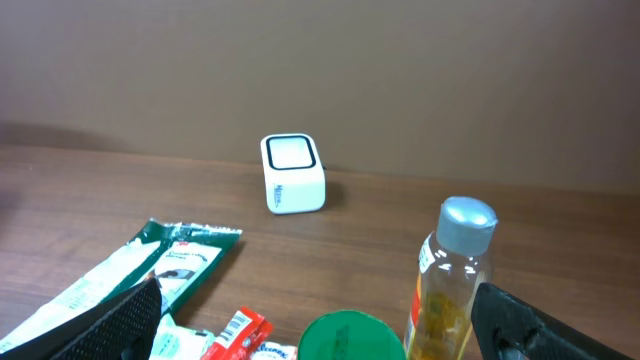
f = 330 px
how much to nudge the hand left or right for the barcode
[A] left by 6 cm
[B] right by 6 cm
A
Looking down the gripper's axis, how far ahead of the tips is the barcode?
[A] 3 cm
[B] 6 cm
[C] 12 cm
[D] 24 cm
C
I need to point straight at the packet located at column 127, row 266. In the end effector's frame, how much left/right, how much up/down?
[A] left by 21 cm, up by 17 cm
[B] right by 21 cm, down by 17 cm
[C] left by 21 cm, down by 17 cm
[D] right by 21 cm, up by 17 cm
C
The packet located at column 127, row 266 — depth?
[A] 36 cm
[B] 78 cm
A
